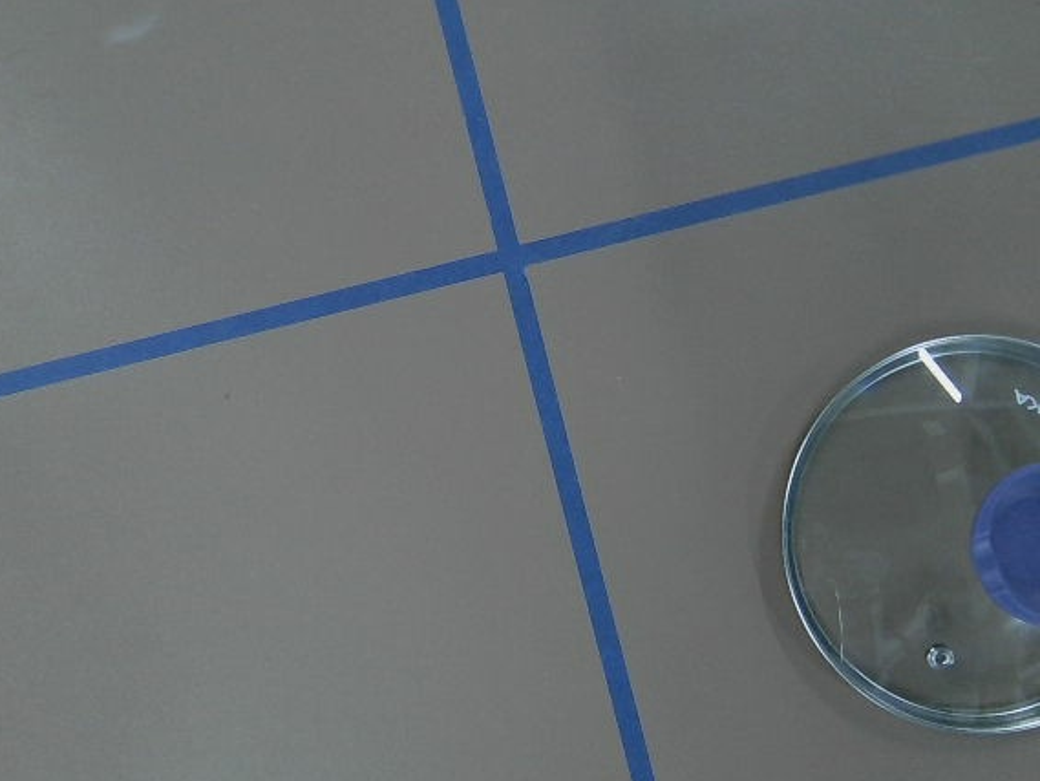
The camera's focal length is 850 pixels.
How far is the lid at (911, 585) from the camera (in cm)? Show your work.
True size ≈ 16.3 cm
Edges: (911, 348), (911, 717)
Size in pixels = 717 − 348 = 369 px
Distance from the camera = focal length × true size ÷ size in pixels = 850 × 16.3 ÷ 369 = 37.5 cm
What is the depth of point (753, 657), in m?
0.380
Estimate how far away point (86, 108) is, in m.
0.387
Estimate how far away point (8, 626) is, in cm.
38.2
